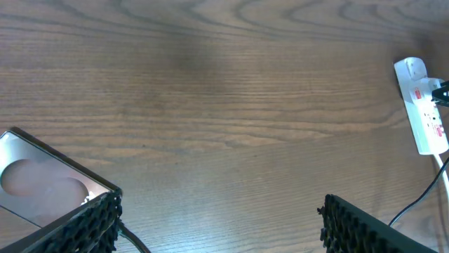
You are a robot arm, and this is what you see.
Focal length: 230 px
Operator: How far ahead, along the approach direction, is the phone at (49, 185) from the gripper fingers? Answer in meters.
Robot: Around 0.15 m forward.
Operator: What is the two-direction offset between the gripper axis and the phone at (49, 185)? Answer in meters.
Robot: Shift 0.22 m left and 0.12 m down.
